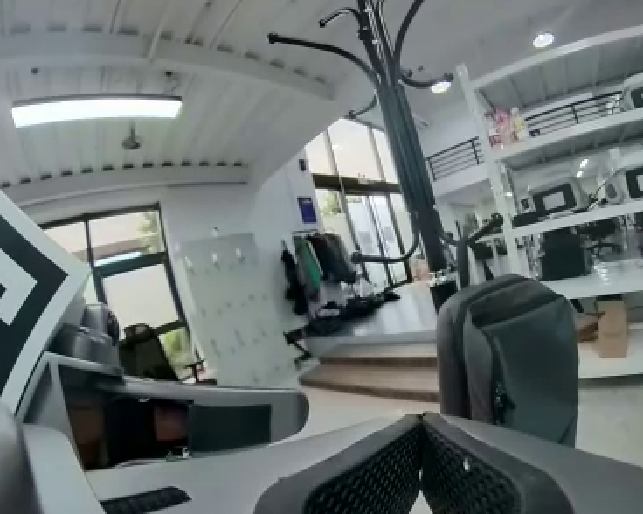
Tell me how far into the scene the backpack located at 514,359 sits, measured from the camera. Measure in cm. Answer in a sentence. Looking through the camera, the backpack located at 514,359 is about 25.9 cm away.
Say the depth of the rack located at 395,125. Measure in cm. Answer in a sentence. From the lens, the rack located at 395,125 is about 43.5 cm away.
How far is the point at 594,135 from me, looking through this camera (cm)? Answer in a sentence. The distance from the camera to the point at 594,135 is 83.7 cm.
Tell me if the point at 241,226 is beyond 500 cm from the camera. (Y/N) N
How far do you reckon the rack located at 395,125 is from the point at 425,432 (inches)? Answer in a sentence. From the rack located at 395,125 to the point at 425,432 it is 18.6 in.
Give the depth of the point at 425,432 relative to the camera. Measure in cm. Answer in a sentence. Measured from the camera, the point at 425,432 is 8.5 cm away.
